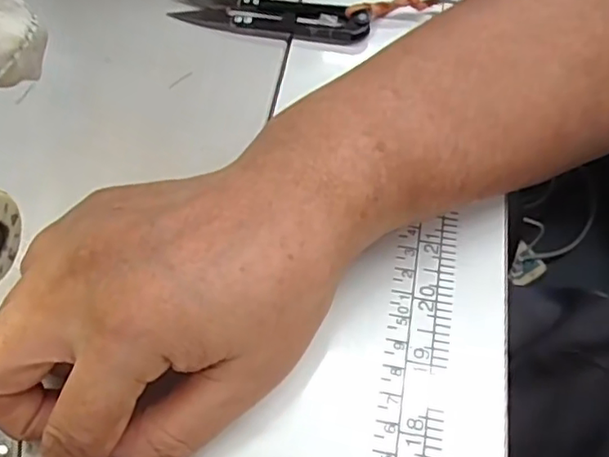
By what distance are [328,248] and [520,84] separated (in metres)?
0.10

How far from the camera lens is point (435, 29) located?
0.25 meters

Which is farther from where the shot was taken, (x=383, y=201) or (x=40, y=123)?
(x=40, y=123)

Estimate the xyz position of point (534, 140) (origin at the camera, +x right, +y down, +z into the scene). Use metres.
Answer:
(0.086, -0.033, 0.231)

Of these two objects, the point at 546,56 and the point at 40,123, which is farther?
the point at 40,123

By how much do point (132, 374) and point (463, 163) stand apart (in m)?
0.13

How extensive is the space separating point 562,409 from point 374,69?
0.857 feet

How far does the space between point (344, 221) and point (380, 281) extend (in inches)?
1.88

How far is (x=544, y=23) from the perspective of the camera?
23.9 centimetres

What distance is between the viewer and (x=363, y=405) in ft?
0.72

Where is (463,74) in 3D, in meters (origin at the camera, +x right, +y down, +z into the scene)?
(0.058, -0.057, 0.227)

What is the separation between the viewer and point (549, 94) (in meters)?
0.23

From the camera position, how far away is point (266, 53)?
12.06 inches

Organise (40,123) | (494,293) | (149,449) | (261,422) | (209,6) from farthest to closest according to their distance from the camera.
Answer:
(209,6) > (40,123) > (494,293) > (261,422) > (149,449)

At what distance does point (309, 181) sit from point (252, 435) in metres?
0.09

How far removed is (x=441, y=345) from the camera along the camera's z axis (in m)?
0.23

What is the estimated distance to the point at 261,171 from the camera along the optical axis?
8.26 inches

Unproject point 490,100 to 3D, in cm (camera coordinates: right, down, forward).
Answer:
(6.7, -4.6, 22.3)

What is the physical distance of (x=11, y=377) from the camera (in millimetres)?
186

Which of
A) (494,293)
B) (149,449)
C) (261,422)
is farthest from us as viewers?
(494,293)

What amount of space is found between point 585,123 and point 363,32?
11.7cm

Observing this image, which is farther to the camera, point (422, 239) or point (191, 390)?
point (422, 239)

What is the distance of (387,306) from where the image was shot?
0.24 m
